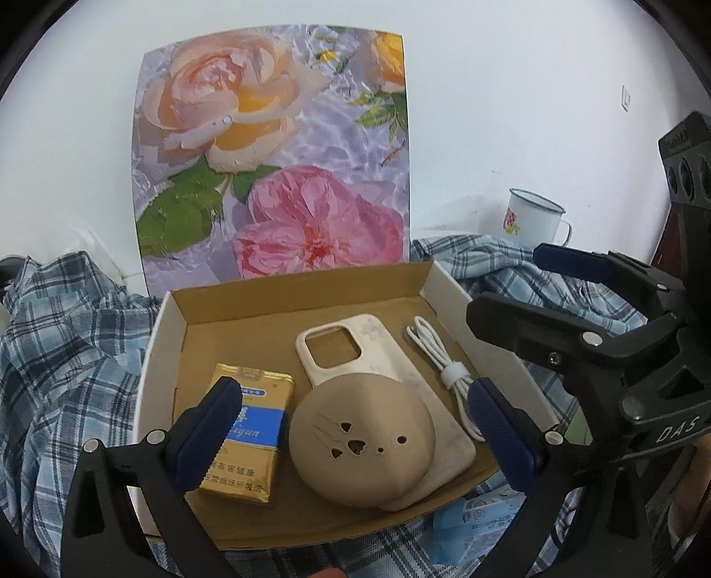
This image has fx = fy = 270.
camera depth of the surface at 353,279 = 24 cm
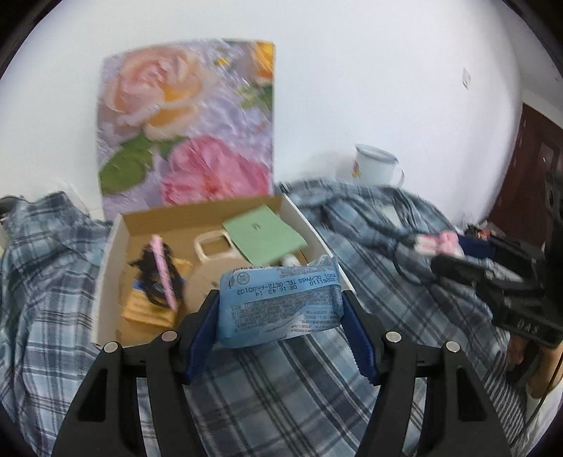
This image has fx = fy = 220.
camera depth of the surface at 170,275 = 19 cm
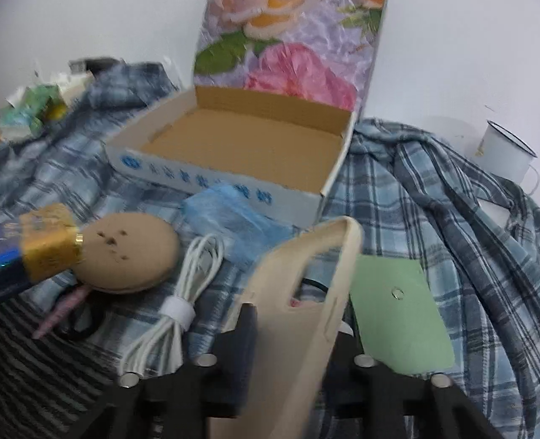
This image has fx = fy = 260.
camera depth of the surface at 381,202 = 24 cm
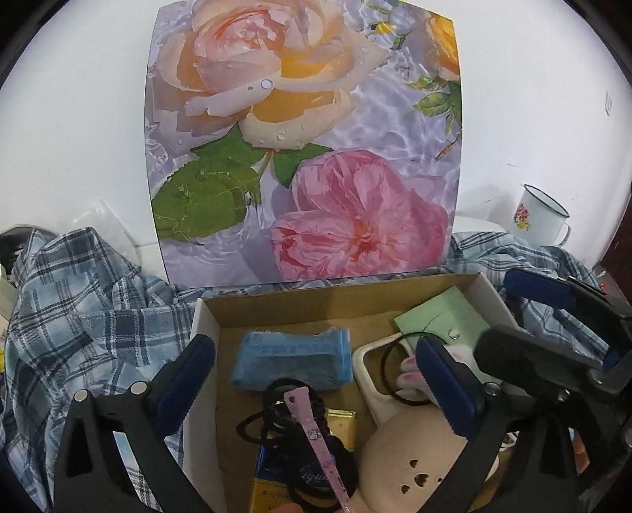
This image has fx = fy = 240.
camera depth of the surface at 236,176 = 18 cm
